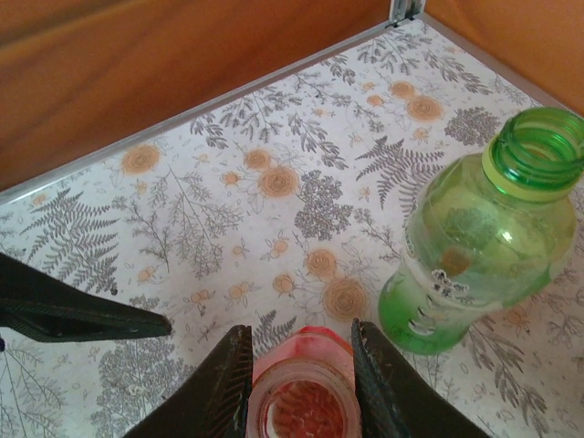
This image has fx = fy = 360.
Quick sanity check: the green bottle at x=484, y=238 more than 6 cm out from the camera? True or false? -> true
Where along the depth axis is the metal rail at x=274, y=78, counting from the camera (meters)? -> That's 0.475 m.
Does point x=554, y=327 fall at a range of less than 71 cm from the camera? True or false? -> true
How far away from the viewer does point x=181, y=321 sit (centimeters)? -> Point x=181, y=321 sits about 31.8 cm away.
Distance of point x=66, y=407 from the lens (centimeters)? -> 29.1 cm or so.
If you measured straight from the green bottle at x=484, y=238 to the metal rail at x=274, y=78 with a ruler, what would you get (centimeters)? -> Straight line: 40.6 cm.
